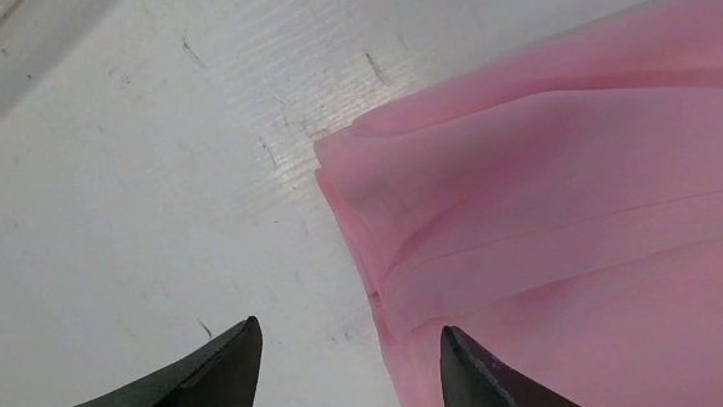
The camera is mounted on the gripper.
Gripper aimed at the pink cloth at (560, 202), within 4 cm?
No.
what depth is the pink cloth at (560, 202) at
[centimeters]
22.6 cm.
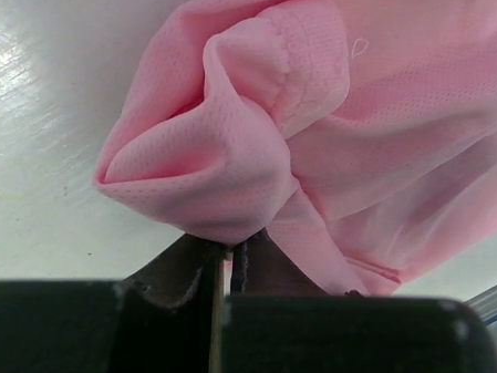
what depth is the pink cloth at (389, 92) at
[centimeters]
13.8 cm.
